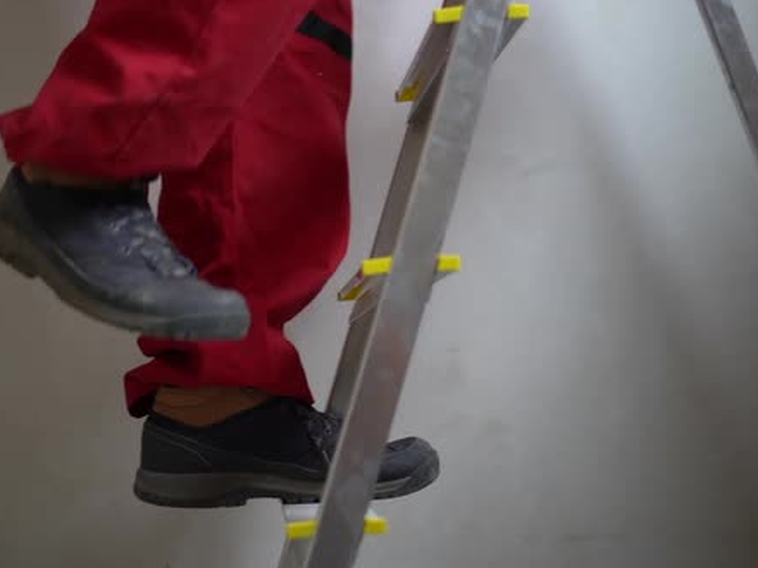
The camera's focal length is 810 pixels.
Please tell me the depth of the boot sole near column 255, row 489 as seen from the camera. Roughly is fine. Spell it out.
eight hundred twenty-five millimetres

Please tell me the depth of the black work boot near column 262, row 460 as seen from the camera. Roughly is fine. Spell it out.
eight hundred eleven millimetres

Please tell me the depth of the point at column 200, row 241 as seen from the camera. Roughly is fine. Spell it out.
seven hundred eighty-seven millimetres

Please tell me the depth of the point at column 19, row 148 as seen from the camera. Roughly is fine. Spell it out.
six hundred twenty-eight millimetres

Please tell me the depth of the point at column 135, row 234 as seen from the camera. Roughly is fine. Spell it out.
six hundred seventy millimetres

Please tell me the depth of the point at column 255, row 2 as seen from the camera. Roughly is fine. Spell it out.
six hundred fifty millimetres

